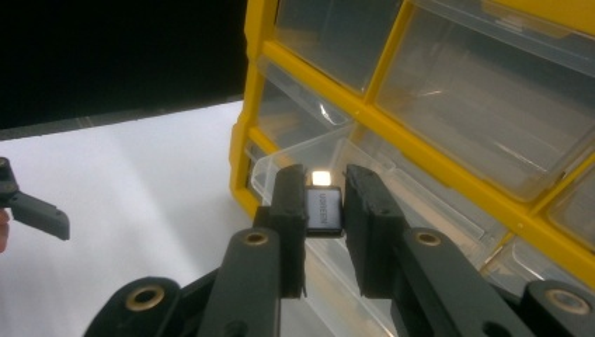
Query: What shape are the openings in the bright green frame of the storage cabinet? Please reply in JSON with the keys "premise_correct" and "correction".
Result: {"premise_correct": false, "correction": "The frame of the storage cabinet is yellow, not green."}
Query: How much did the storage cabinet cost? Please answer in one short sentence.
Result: The price of the cabinet cannot be determined from the photo.
Query: Let me know the depth of the point at (295, 150). Roughly is fine.
Result: 0.19 m
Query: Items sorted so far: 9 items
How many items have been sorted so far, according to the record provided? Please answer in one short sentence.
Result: According to the record, 9 items have been sorted so far.
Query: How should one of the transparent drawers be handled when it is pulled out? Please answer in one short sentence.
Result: Support it from below and pull it gently so that the clear plastic does not crack.
Query: Work out how far the point at (65, 282) is from the camera's viewpoint. Roughly is fine.
Result: 0.29 m
Query: Between the point at (121, 243) and the point at (477, 77), which is at greater depth?
Result: the point at (121, 243)
